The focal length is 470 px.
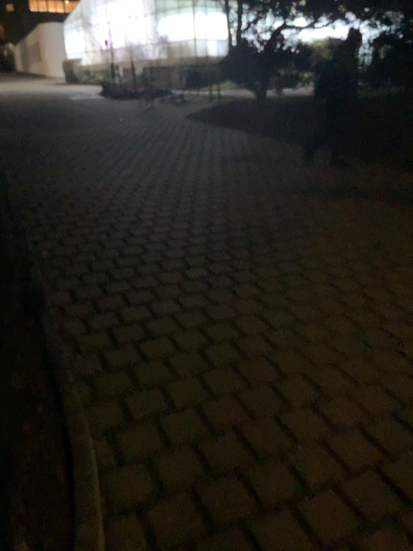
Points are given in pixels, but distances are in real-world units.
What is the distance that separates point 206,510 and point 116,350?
107 centimetres

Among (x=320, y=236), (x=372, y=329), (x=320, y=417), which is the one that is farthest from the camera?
(x=320, y=236)

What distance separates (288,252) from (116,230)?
1552mm

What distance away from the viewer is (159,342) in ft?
8.54

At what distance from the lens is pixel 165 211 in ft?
15.7

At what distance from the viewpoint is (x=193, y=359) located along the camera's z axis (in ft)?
8.07

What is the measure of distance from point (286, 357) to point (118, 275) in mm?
1430

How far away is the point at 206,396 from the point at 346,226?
2.82 m

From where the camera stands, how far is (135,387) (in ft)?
7.32

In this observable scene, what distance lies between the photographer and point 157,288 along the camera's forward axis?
3.19 metres

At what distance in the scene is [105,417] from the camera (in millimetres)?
2029

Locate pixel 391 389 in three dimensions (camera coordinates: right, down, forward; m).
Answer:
(0.90, 0.58, 2.26)

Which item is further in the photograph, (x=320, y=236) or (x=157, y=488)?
(x=320, y=236)

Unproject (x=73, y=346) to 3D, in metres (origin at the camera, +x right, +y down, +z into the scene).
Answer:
(-0.71, 0.41, 2.51)

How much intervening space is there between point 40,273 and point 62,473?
6.23ft

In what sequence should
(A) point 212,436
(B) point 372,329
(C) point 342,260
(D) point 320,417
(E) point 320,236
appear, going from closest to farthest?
(A) point 212,436 < (D) point 320,417 < (B) point 372,329 < (C) point 342,260 < (E) point 320,236

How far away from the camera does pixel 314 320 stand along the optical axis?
9.33 feet

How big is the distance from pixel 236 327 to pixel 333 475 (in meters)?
1.11

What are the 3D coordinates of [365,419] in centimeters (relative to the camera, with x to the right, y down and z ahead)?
(71, 67, 208)

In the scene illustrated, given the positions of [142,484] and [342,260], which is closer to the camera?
[142,484]

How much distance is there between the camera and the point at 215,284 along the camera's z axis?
10.7 ft

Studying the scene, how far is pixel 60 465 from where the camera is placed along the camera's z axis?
1.74 metres

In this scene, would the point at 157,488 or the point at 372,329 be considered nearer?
the point at 157,488
